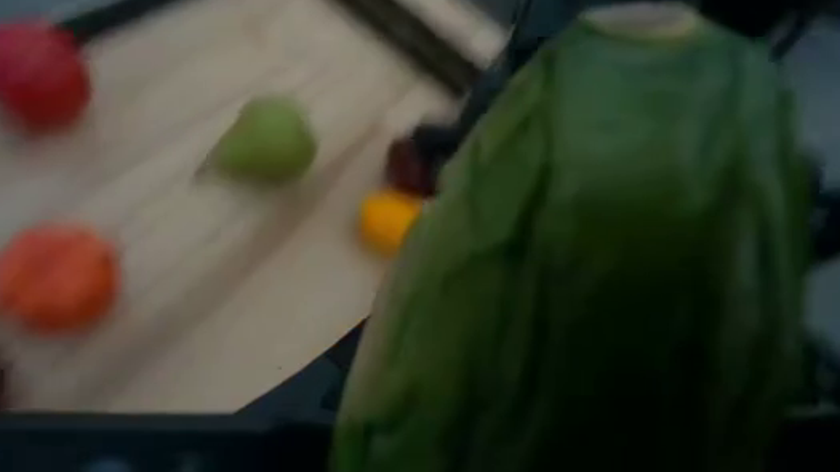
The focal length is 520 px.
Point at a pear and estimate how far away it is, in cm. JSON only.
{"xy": [266, 149], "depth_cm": 46.3}
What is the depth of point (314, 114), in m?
0.577
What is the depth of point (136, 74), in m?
0.507
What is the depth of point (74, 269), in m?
0.350
